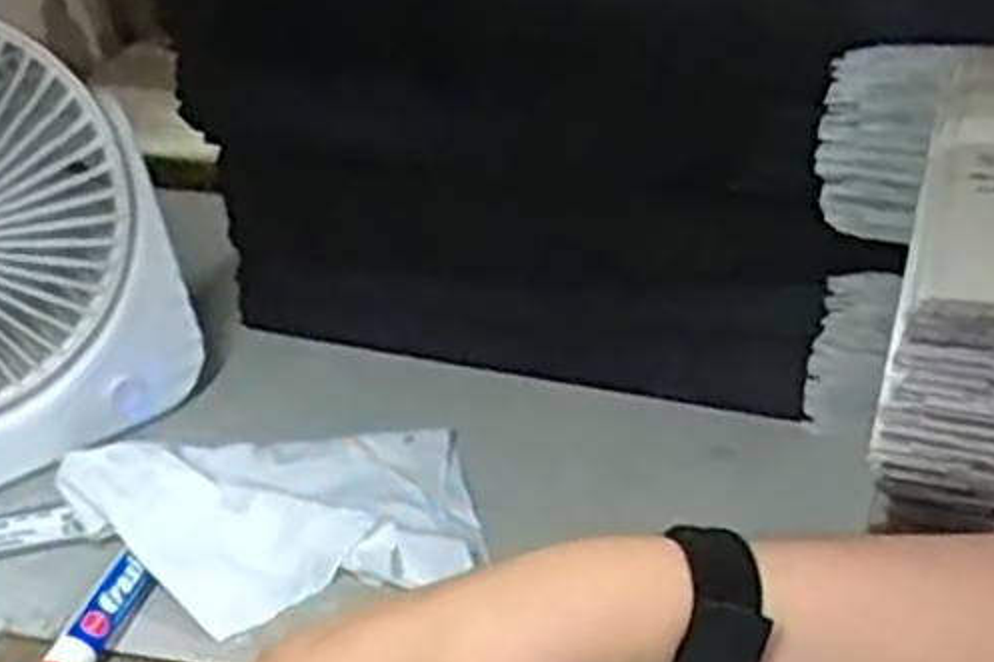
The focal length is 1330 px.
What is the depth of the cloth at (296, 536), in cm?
53.1
